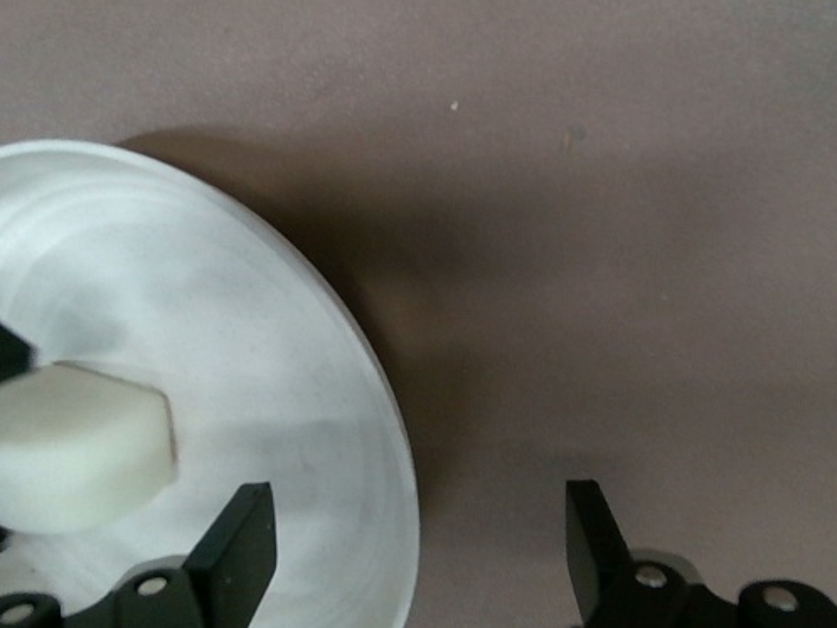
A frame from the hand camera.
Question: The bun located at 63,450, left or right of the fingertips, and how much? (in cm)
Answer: left: 10.2

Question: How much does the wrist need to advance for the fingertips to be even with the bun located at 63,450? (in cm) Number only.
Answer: 2.1

